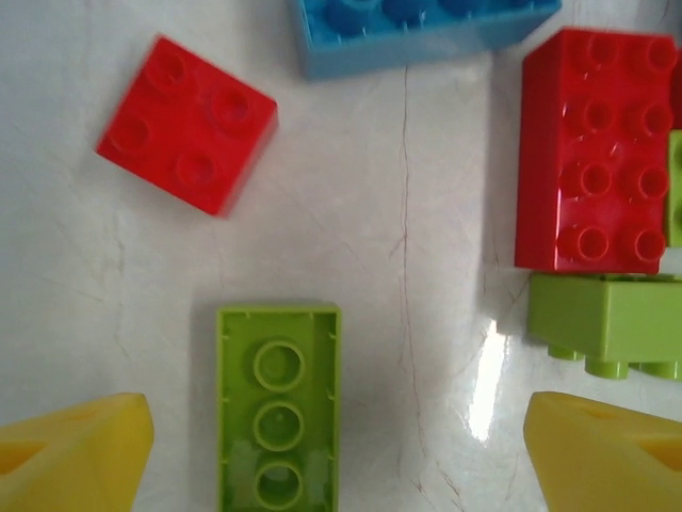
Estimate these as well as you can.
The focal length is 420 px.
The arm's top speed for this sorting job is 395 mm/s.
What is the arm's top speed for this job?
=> 395 mm/s
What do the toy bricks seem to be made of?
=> Plastic
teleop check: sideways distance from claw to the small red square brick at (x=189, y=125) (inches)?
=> Approximately 1.3 in left.
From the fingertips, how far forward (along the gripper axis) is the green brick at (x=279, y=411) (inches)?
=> Close to 0.5 in.
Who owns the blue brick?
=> Can't tell from the photo
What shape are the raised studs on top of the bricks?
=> Round, like short cylinders
